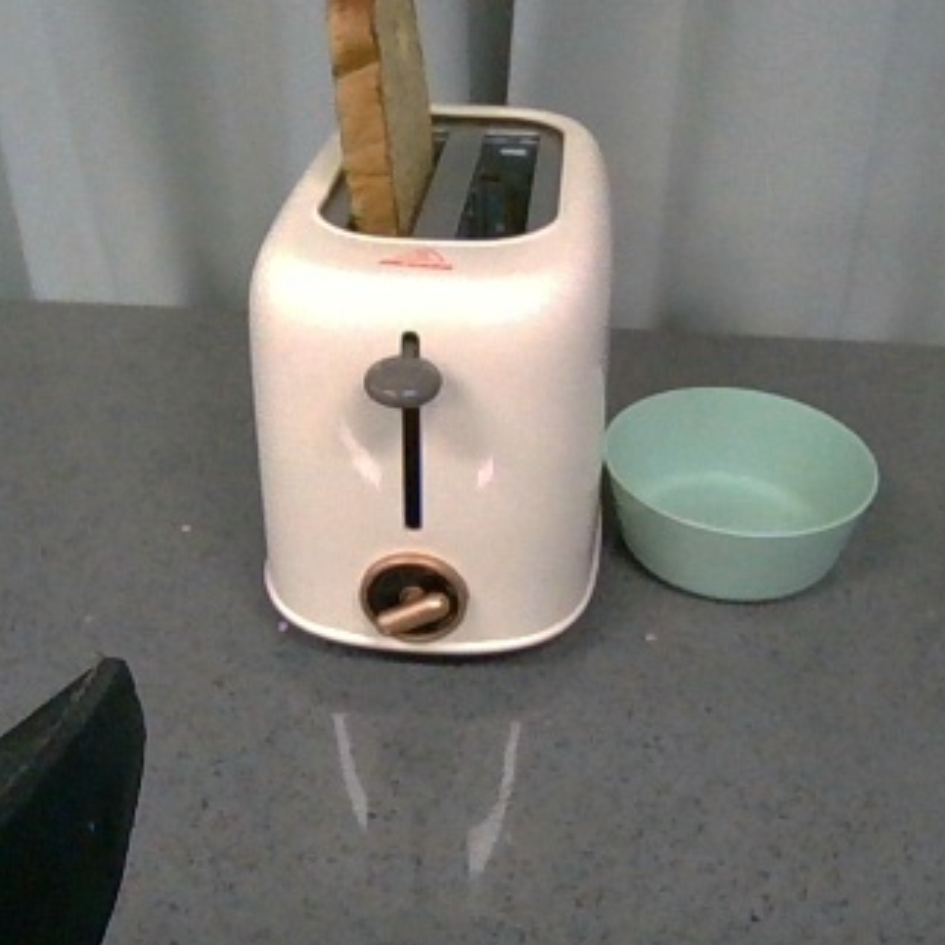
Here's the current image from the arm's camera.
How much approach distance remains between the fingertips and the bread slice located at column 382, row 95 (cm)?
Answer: 36 cm.
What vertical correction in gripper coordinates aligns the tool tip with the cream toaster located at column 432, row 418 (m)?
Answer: 0.11 m down.
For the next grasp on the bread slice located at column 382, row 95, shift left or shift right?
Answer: Left.
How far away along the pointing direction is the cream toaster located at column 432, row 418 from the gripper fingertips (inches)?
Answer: 10 in.
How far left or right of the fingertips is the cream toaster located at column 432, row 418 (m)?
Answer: 0.03 m to the left.
